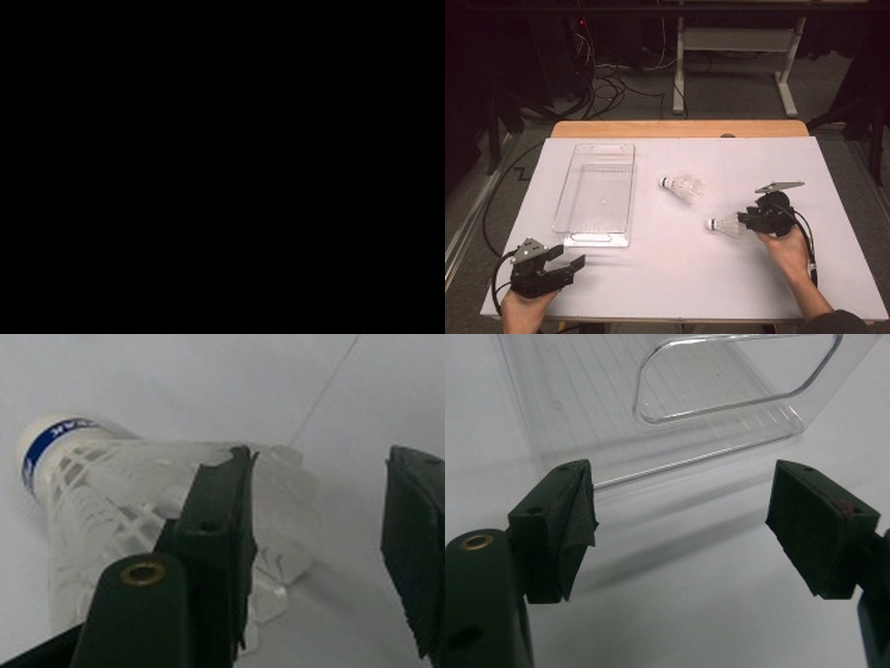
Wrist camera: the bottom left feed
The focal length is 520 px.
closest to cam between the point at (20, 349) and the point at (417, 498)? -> the point at (417, 498)
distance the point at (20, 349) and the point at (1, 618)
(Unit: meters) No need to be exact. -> Straight line: 0.09 meters.
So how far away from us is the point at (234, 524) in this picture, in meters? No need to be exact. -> Estimated at 0.08 meters.
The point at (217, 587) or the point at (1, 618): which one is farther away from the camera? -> Probably the point at (1, 618).
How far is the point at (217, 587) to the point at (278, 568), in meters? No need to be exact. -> They're about 0.06 meters apart.
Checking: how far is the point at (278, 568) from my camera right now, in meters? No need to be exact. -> About 0.14 meters from the camera.
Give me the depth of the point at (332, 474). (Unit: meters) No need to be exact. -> About 0.14 meters.
